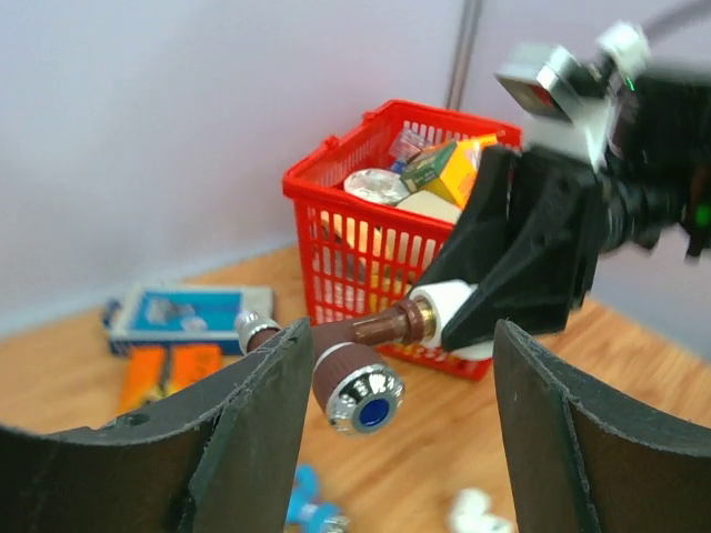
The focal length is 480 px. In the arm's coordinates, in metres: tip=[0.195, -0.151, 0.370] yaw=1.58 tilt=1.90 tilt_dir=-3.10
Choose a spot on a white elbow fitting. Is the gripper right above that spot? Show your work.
White elbow fitting: at (446, 294)
Spot straight below the gripper: below the picture
Error right in the picture ≈ 0.033 m
Error up in the picture ≈ 0.117 m
Picture right, in the arm's axes = (cos(yaw), sin(yaw)) = (cos(1.58), sin(1.58)) = (-0.009, 1.000)
Picture up, in the arm's axes = (-sin(yaw), cos(yaw)) = (-1.000, -0.009)
Move = error right · picture right + error up · picture up = 0.033 · (-0.009, 1.000) + 0.117 · (-1.000, -0.009) = (-0.117, 0.032) m
Target = tip + move = (0.195, -0.151) + (-0.117, 0.032) = (0.078, -0.119) m
Length of the move = √((-0.117)² + 0.032²) = 0.121 m
Lined up (within 0.02 m)? 0.121 ≥ 0.02, so no
